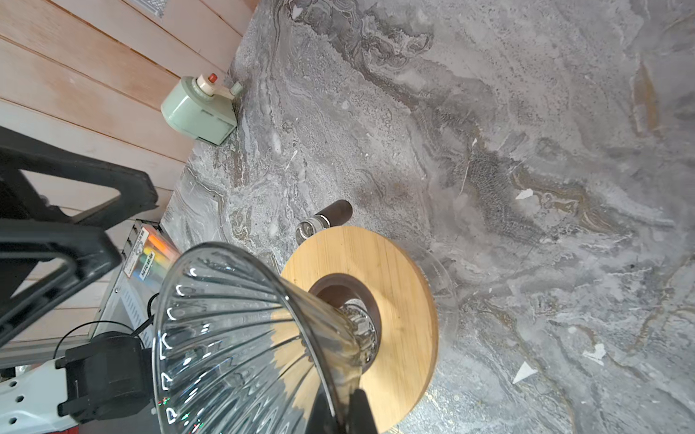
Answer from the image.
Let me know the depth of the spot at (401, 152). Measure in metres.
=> 0.328 m.
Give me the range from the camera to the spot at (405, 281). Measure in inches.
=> 6.9 in.
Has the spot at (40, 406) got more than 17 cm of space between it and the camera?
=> Yes.
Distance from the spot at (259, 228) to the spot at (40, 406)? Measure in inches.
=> 11.1 in.
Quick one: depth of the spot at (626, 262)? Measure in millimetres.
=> 221 mm.
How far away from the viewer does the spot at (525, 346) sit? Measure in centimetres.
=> 24.2 cm.
